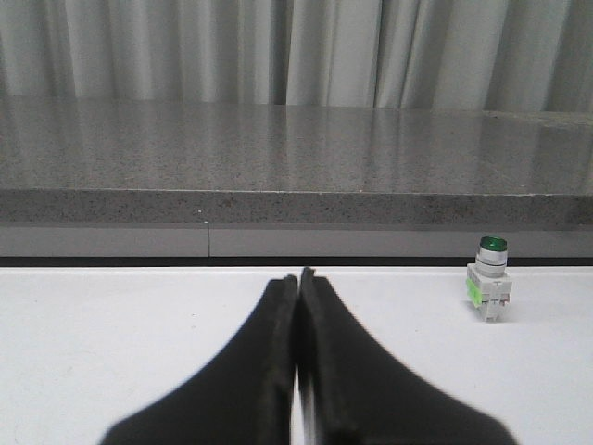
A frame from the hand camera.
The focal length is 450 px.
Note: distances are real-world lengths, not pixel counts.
Prompt: how far the point at <399, 100> from the point at <354, 69>
Response: approx. 0.145 m

Prompt: how far the point at <244, 81> from the point at <16, 30>
Response: approx. 0.524 m

Prompt: how far the point at <6, 218> from the point at <572, 51>
Response: approx. 1.273 m

